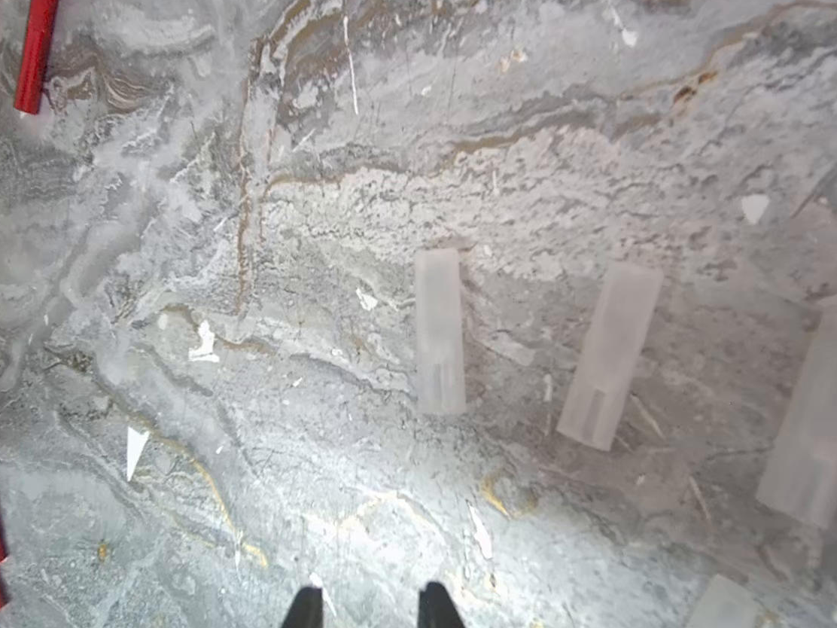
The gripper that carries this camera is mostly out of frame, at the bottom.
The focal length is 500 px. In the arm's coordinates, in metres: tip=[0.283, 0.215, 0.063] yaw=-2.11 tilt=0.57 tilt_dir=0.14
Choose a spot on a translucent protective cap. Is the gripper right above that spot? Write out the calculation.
Translucent protective cap: at (597, 394)
Where the gripper would land: (449, 511)
Error right in the image ≈ 0.038 m
Error up in the image ≈ 0.036 m
Image right, in the arm's axes = (cos(yaw), sin(yaw)) = (cos(-2.11), sin(-2.11)) = (-0.513, -0.858)
Image up, in the arm's axes = (-sin(yaw), cos(yaw)) = (0.858, -0.513)
Move = error right * image right + error up * image up = 0.038 * (-0.513, -0.858) + 0.036 * (0.858, -0.513) = (0.011, -0.051) m
Target = tip + move = (0.283, 0.215) + (0.011, -0.051) = (0.294, 0.164) m
Distance to move = sqrt(0.011^2 + (-0.051)^2) = 0.052 m
Lined up (within 0.02 m)? 0.052 >= 0.02, so no
